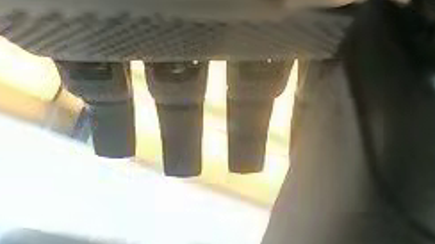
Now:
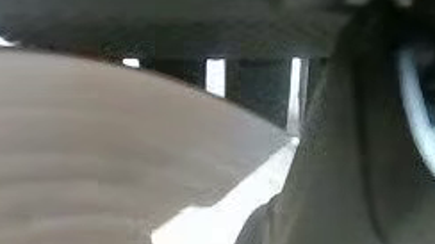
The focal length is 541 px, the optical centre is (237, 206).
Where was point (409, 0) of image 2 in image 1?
on the gripper
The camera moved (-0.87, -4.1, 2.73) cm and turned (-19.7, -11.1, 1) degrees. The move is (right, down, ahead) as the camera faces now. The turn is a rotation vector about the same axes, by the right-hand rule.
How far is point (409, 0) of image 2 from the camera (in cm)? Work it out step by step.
Match in image 1: it moves with the camera, so can't triangulate
Depth by eye: about 5.6 cm
